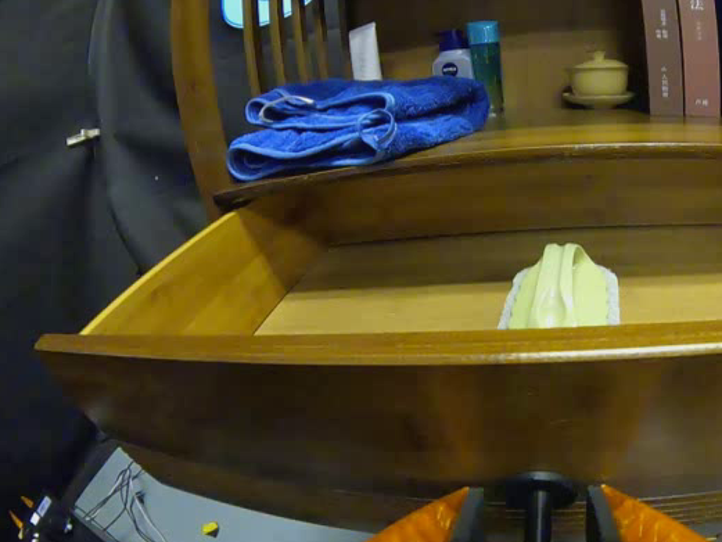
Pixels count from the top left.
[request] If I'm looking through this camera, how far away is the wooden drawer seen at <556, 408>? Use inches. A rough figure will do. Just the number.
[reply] 4
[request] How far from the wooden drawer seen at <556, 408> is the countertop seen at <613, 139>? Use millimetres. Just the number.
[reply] 238
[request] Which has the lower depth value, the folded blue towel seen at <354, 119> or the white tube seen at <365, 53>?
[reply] folded blue towel
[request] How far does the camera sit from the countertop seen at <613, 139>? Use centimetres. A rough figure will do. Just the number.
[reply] 25
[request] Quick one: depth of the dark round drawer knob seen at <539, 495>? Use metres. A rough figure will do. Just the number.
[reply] 0.11
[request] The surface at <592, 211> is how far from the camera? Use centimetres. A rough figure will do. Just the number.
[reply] 37
